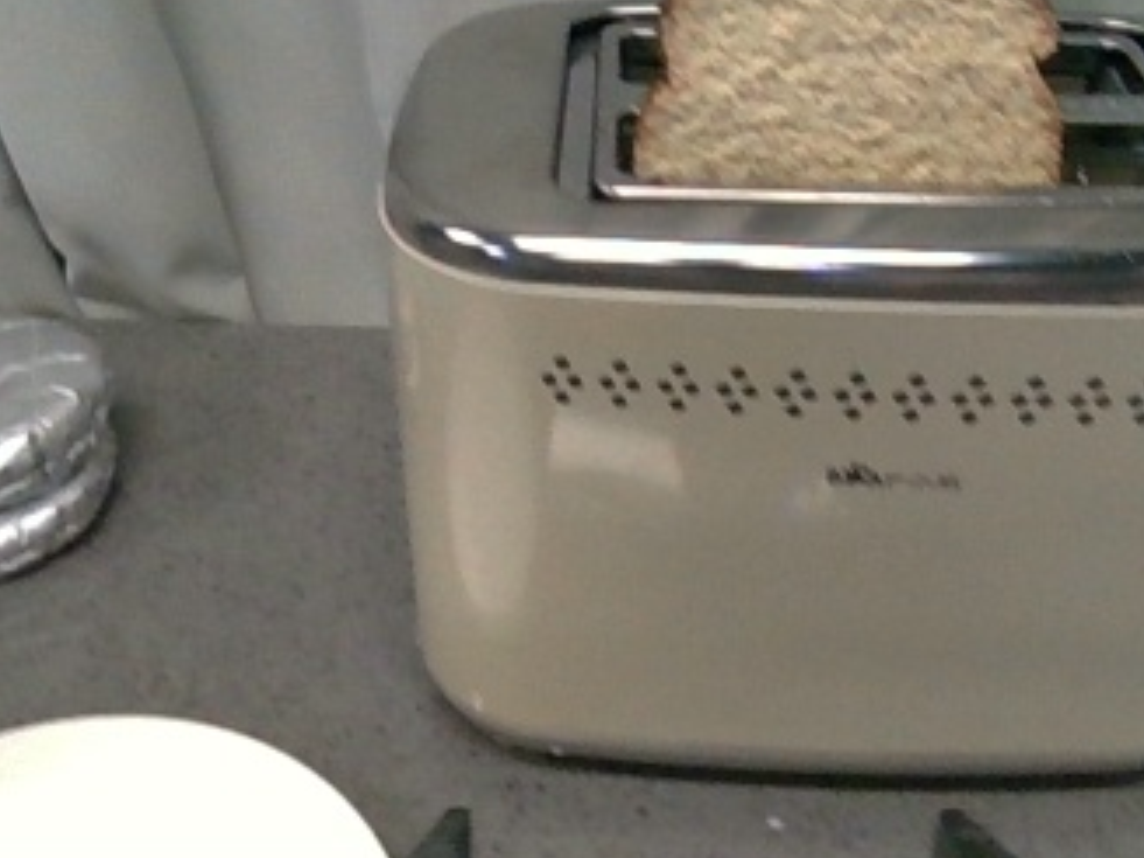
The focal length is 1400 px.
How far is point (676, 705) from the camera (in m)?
0.388
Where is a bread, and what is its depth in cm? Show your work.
Position in the image: (841, 50)
Edges: (668, 51), (1045, 58)
Span in the image = √((1045 − 668)² + (58 − 51)²) = 377 px
Real span ≈ 8.9 cm
Distance = focal length × real span / span in the image = 1400 × 8.9 / 377 = 33.1 cm
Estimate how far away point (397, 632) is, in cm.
46.6
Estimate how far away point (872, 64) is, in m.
0.330
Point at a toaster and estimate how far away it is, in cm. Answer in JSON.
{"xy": [792, 481], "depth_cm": 33.3}
